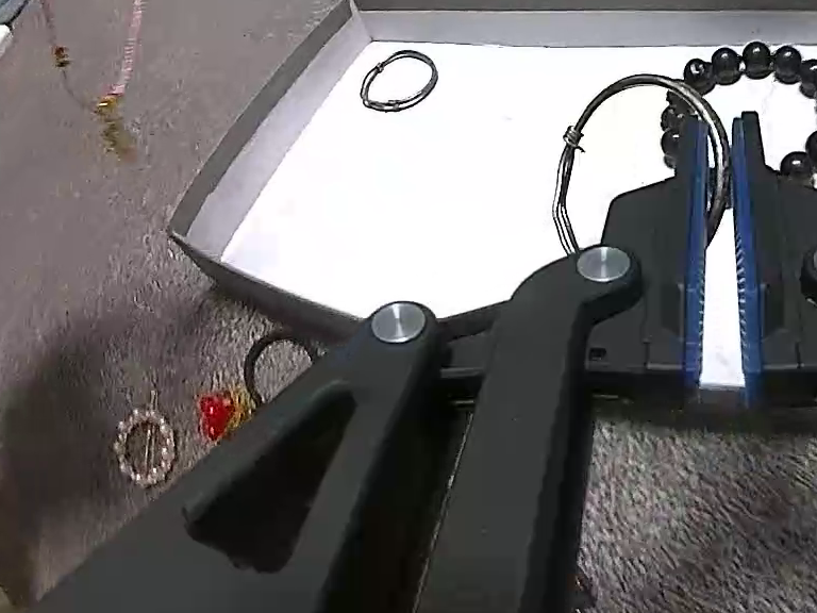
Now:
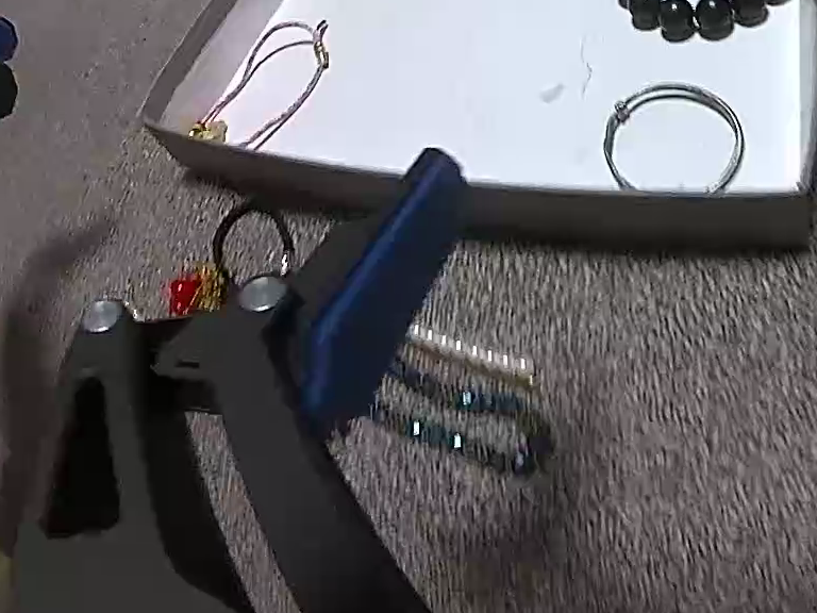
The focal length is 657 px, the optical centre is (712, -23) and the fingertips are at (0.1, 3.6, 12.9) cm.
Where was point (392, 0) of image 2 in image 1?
[427, 128]
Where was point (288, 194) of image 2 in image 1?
[319, 330]
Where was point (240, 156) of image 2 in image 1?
[273, 292]
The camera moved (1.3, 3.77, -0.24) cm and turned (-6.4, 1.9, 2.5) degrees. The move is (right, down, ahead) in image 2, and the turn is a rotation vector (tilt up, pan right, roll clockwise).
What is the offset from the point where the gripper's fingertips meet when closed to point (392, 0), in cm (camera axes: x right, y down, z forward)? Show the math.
In image 1: (427, 128)
Lens distortion: too large to triangulate
Depth ≈ 30.6 cm
Right of the camera ≈ -16.3 cm
Down from the camera ≈ 1.2 cm
Offset = (right, down, depth) − fingertips = (-16.3, 1.2, 30.6) − (0.1, 3.6, 12.9) = (-16.4, -2.4, 17.7) cm
If I closed now, would that point be between the fingertips? no
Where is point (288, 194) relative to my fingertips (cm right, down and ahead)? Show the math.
In image 1: (319, 330)
Lens distortion: too large to triangulate
Depth ≈ 21.0 cm
Right of the camera ≈ -16.8 cm
Down from the camera ≈ 8.6 cm
Offset = (right, down, depth) − fingertips = (-16.8, 8.6, 21.0) − (0.1, 3.6, 12.9) = (-16.9, 5.0, 8.1) cm
If I closed now, would that point be between the fingertips? no
